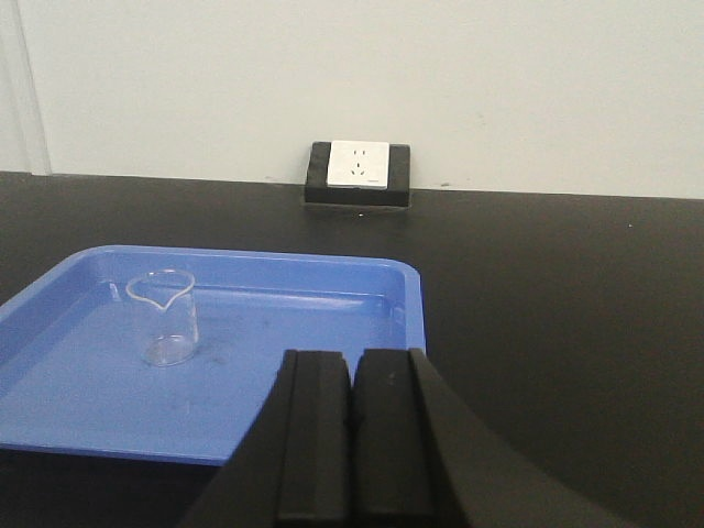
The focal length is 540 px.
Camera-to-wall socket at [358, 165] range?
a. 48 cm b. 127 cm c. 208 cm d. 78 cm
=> d
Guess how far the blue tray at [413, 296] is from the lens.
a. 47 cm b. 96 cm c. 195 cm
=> a
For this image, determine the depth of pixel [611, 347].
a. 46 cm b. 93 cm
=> a
